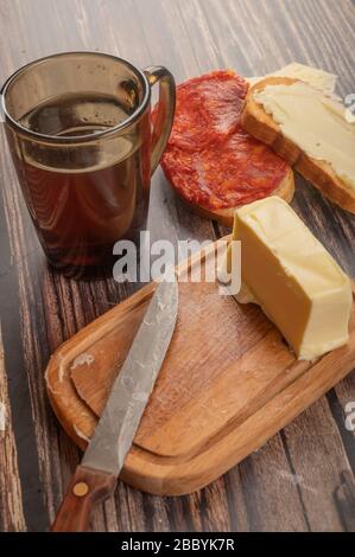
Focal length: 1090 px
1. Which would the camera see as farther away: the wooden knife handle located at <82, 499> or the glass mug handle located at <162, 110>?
The glass mug handle sits farther back.
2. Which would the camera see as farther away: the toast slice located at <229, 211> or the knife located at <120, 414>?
The toast slice sits farther back.
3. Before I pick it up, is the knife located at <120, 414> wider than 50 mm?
No.
